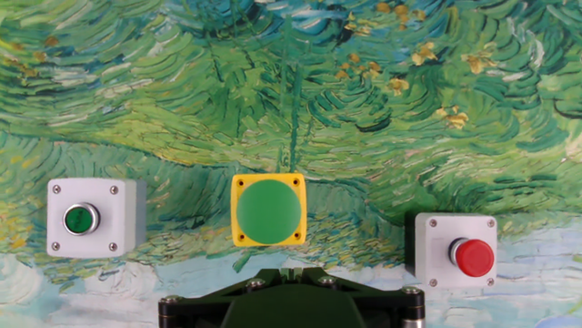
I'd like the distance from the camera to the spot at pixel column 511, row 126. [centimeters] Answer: about 48.3 cm
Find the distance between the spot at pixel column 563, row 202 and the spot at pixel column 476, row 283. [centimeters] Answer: about 17.4 cm
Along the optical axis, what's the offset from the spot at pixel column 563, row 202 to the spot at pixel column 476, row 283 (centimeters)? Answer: about -7.8 cm
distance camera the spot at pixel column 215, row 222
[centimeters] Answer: about 46.4 cm
